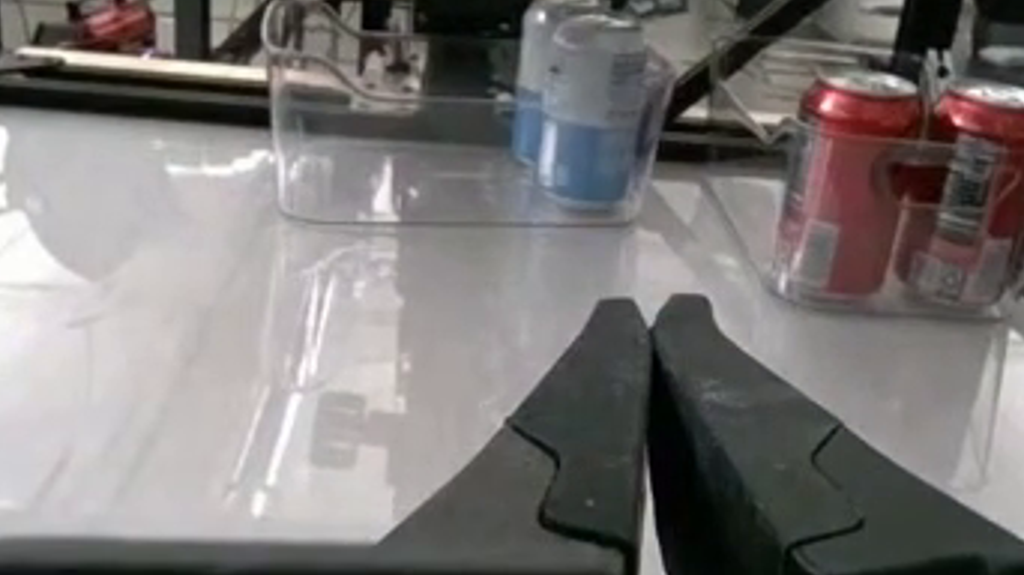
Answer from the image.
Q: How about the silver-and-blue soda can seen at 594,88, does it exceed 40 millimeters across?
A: Yes
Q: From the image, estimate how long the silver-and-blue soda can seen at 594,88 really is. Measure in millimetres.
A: Somewhere around 130 millimeters.
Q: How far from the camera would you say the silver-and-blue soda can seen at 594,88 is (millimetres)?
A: I'd estimate 625 millimeters.
